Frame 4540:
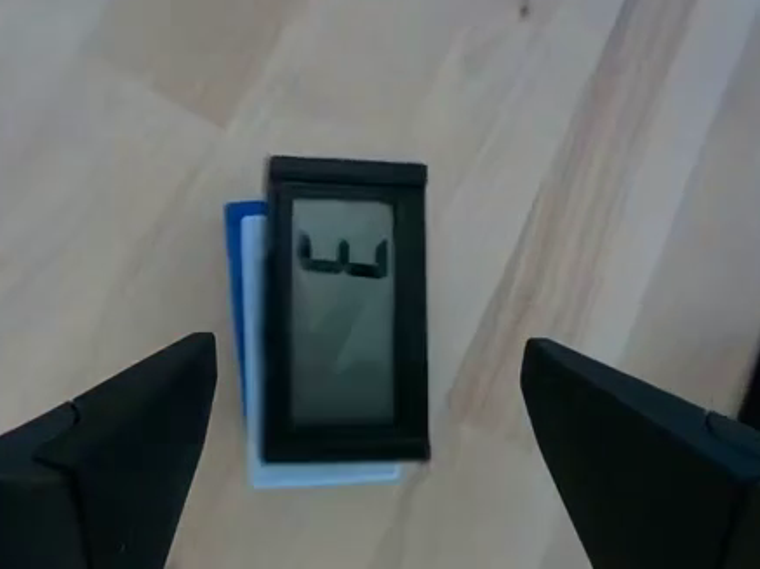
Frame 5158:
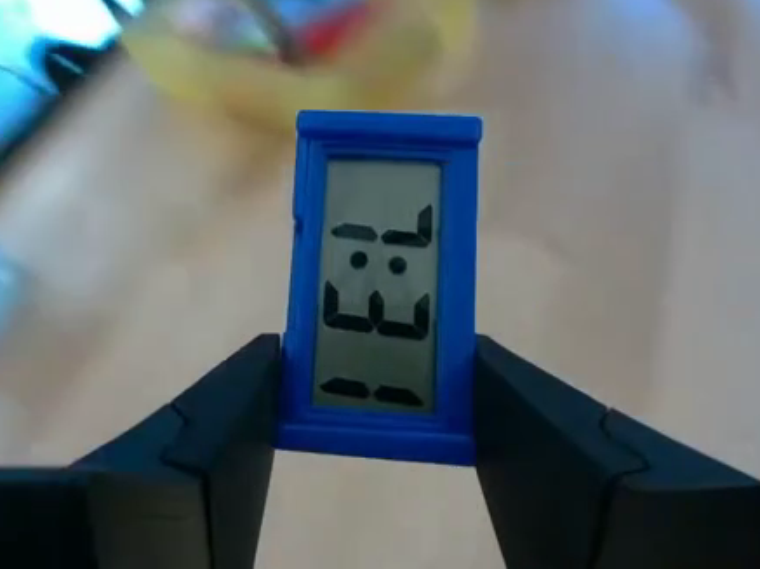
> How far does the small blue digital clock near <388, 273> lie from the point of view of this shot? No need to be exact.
0.10 m.
